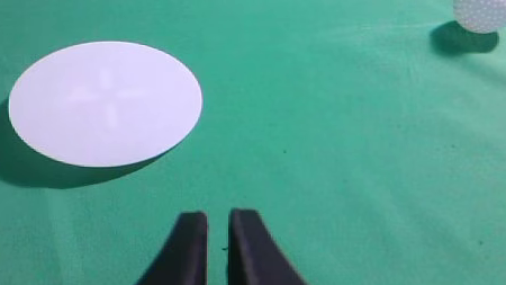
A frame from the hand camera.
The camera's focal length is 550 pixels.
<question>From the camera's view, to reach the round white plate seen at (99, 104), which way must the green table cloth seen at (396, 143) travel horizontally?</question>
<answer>left</answer>
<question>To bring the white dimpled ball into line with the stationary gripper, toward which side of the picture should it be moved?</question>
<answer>left</answer>
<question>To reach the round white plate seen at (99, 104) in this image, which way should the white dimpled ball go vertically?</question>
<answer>down</answer>
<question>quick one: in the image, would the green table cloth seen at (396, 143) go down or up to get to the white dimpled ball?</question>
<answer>up</answer>
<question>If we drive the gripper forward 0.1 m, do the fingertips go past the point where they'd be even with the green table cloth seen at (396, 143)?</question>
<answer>Nope</answer>
